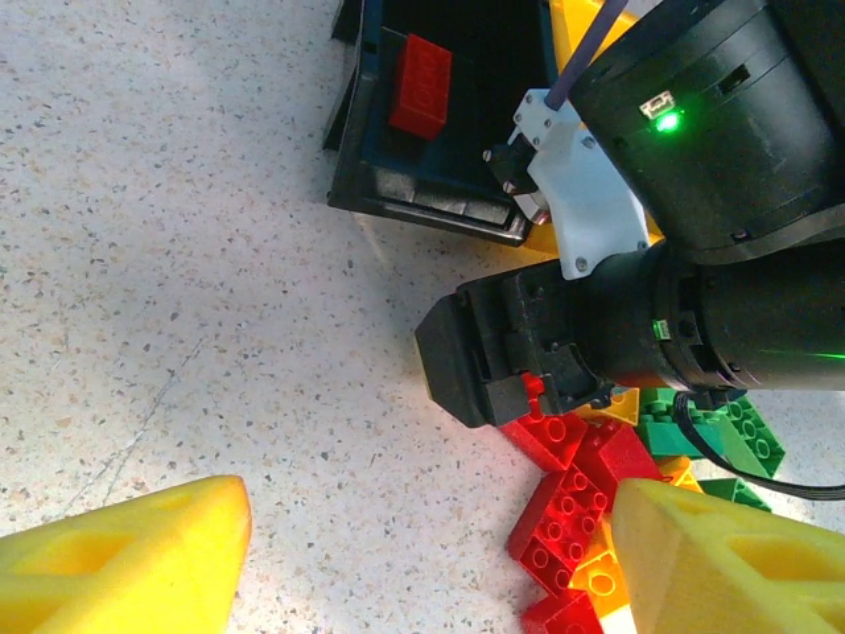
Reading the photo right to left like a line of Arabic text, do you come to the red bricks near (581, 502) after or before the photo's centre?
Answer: Before
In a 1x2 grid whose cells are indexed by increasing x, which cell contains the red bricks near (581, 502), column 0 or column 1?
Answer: Column 1
